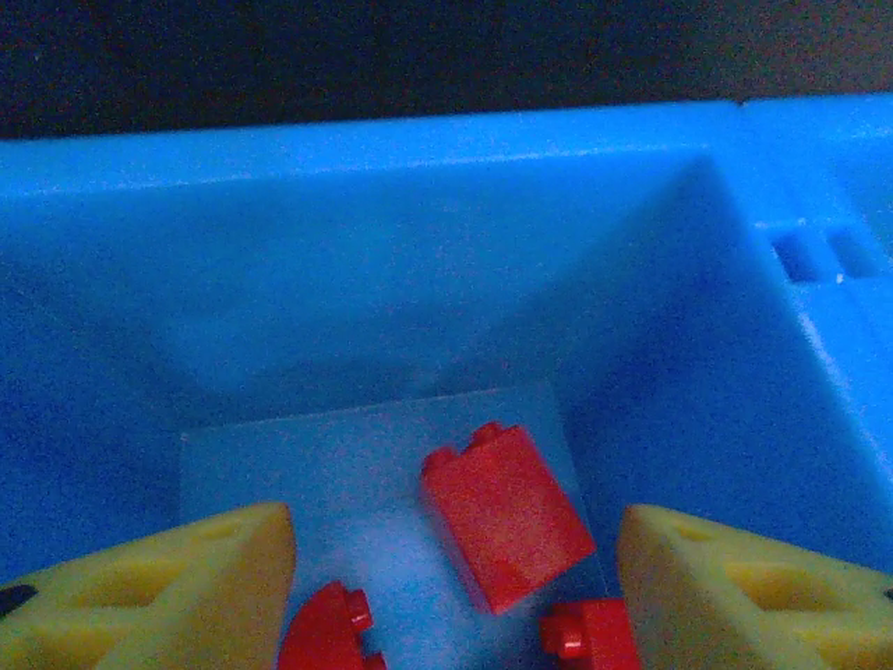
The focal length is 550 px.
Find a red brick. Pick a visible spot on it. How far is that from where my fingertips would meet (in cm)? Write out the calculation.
Where the fingertips would meet: pixel (453, 533), depth ≈ 9.3 cm
Red brick: pixel (507, 514), depth ≈ 14.3 cm
Forward = object depth - fingertip depth = 14.3 - 9.3 = 5.0 cm
Right of the fingertips ≈ 1.5 cm
Down from the fingertips ≈ 1.3 cm
Straight-line distance = √(forward² + right² + down²) = √(5.0² + 1.5² + 1.3²) = 5.4 cm
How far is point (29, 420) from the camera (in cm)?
10.0
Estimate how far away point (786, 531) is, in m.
0.091
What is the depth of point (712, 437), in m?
0.107
